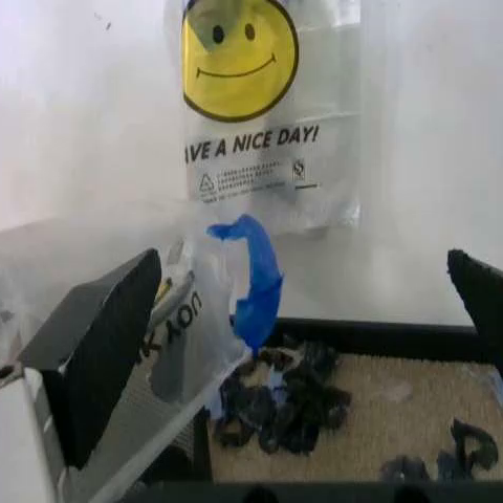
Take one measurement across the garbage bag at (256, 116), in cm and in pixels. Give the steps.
True size ≈ 22.2 cm
Edges: (183, 116), (359, 116)
Size in the image = 359 - 183 = 176 px
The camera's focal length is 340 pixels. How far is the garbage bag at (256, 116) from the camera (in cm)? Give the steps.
Depth = focal length * true size / size in the image = 340 * 22.2 / 176 = 42.9 cm
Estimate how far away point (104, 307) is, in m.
0.085
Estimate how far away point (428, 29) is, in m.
0.395
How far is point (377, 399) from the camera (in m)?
0.519
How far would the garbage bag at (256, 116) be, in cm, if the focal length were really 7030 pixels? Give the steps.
Depth = focal length * true size / size in the image = 7030 * 22.2 / 176 = 886.7 cm
